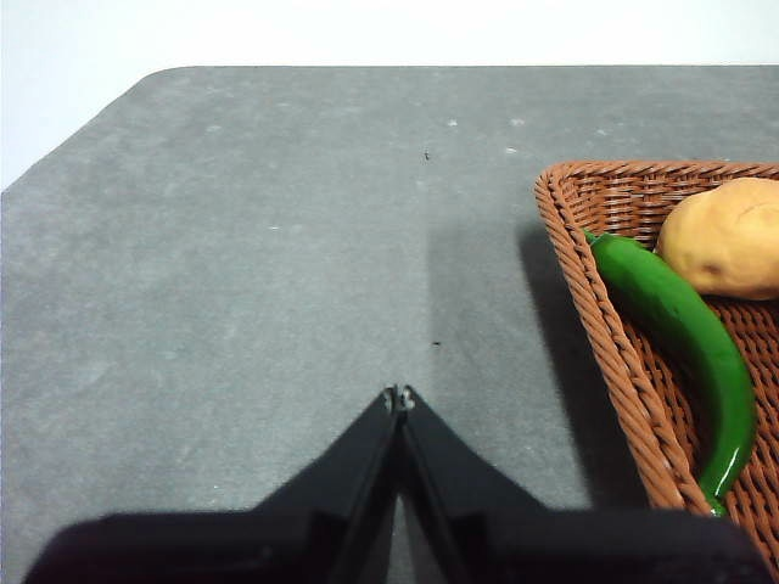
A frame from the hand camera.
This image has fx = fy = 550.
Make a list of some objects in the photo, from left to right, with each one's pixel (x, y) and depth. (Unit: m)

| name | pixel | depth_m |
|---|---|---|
| green cucumber | [643, 286] | 0.281 |
| brown wicker basket | [656, 415] | 0.191 |
| yellow potato | [723, 240] | 0.281 |

